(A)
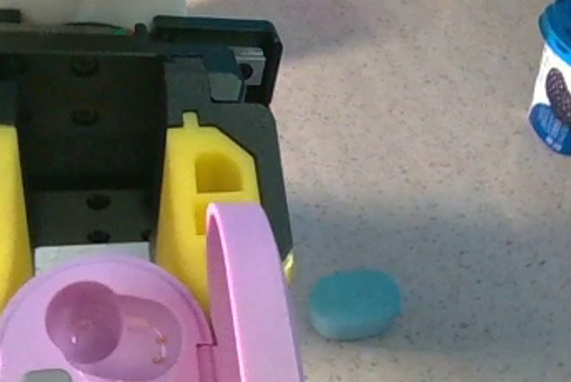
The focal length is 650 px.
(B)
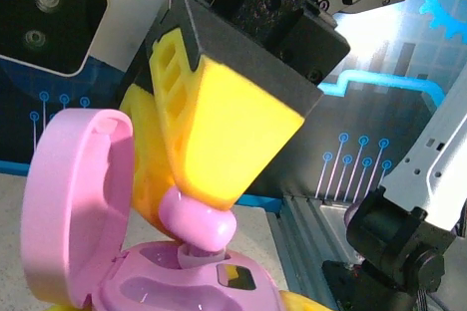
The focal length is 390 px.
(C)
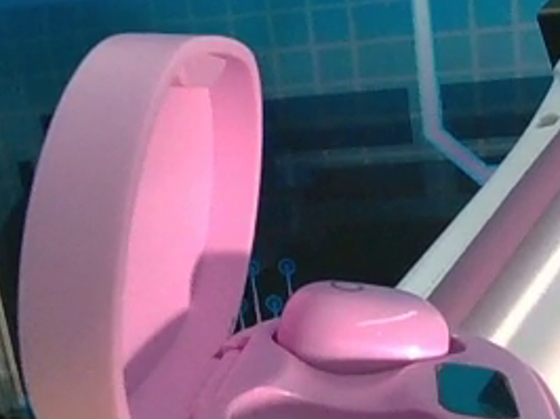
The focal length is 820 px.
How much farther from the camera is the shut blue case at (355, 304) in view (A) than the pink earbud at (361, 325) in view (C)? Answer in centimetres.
32.5 cm.
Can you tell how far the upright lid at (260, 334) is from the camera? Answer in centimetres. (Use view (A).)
Around 8.7 cm.
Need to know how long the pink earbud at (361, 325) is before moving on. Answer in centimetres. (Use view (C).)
Around 1.9 cm.
